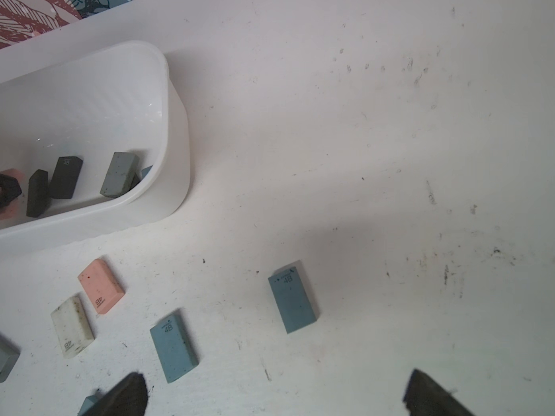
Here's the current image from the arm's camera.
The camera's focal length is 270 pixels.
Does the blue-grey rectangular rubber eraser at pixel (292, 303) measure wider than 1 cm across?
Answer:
Yes
